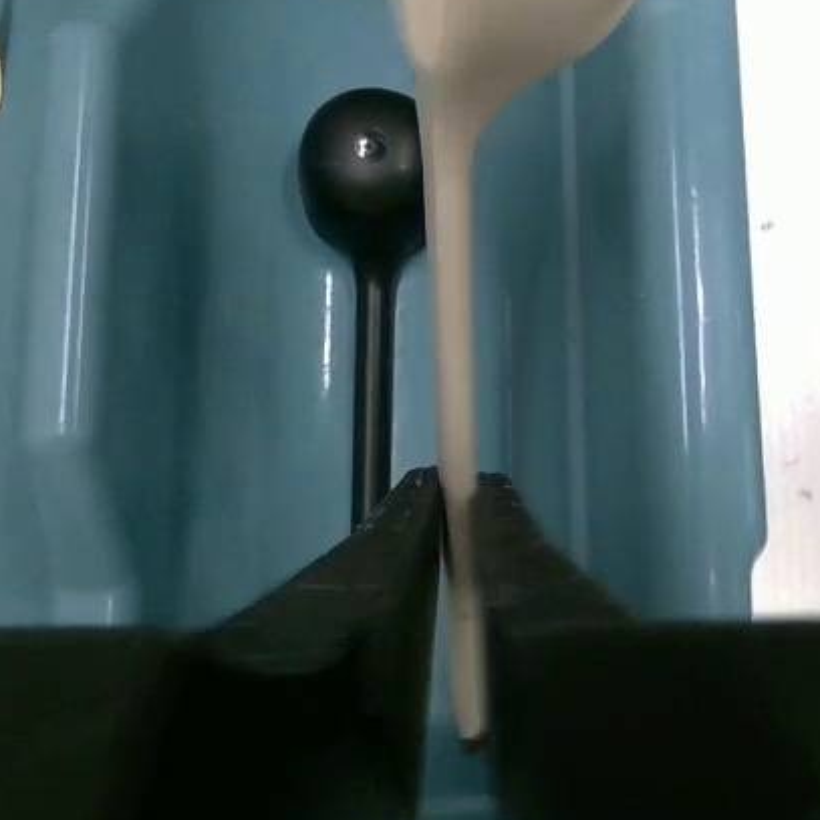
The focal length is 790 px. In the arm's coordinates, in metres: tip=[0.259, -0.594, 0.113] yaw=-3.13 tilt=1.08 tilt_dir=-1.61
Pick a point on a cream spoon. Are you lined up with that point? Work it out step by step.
Cream spoon: at (450, 293)
Going straight down, the gripper lands at: (454, 488)
Gap right in the image ≈ -0.003 m
Gap up in the image ≈ 0.025 m
Image right, in the arm's axes = (cos(yaw), sin(yaw)) = (cos(-3.13), sin(-3.13)) = (-1.000, -0.012)
Image up, in the arm's axes = (-sin(yaw), cos(yaw)) = (0.012, -1.000)
Move = gap right × image right + gap up × image up = -0.003 × (-1.000, -0.012) + 0.025 × (0.012, -1.000) = (0.003, -0.025) m
New position = tip + move = (0.259, -0.594) + (0.003, -0.025) = (0.262, -0.619) m
Distance to move = √(0.003² + (-0.025)²) = 0.025 m
Lined up (within 0.02 m)? 0.025 ≥ 0.02, so no
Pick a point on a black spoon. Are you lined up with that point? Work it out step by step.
Black spoon: at (363, 158)
Going straight down, the gripper lands at: (454, 488)
Gap right in the image ≈ -0.022 m
Gap up in the image ≈ 0.092 m
Image right, in the arm's axes = (cos(yaw), sin(yaw)) = (cos(-3.13), sin(-3.13)) = (-1.000, -0.012)
Image up, in the arm's axes = (-sin(yaw), cos(yaw)) = (0.012, -1.000)
Move = gap right × image right + gap up × image up = -0.022 × (-1.000, -0.012) + 0.092 × (0.012, -1.000) = (0.023, -0.092) m
New position = tip + move = (0.259, -0.594) + (0.023, -0.092) = (0.282, -0.686) m
Distance to move = √(0.023² + (-0.092)²) = 0.095 m
Lined up (within 0.02 m)? 0.095 ≥ 0.02, so no
